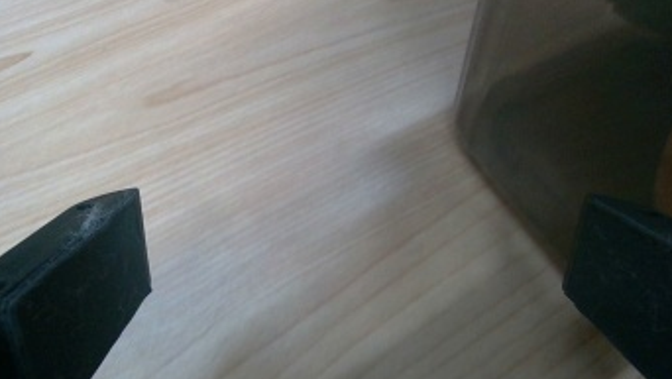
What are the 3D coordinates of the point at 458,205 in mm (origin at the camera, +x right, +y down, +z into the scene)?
(42, 5, 148)

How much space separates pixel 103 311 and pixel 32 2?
7.68 inches

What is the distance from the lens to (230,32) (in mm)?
187

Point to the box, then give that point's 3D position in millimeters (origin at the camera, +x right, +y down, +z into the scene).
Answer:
(578, 105), at (62, -22, 112)

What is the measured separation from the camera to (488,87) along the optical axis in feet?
0.447

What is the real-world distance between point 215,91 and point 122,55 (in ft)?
0.154

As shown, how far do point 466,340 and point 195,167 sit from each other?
10.6 cm

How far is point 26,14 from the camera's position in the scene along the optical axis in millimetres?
190

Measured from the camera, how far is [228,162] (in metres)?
0.154

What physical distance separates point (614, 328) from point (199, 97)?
0.151 m

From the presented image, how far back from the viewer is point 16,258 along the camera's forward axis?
5.9 centimetres

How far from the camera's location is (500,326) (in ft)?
0.421

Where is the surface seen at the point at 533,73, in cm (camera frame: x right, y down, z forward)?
(5.4, -3.2, 12.0)

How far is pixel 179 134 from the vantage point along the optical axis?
0.159 meters

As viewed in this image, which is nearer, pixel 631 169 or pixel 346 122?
pixel 631 169

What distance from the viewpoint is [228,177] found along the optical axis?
0.151 metres

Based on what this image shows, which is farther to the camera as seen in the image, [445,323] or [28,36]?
[28,36]

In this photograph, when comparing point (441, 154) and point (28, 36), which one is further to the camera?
point (28, 36)
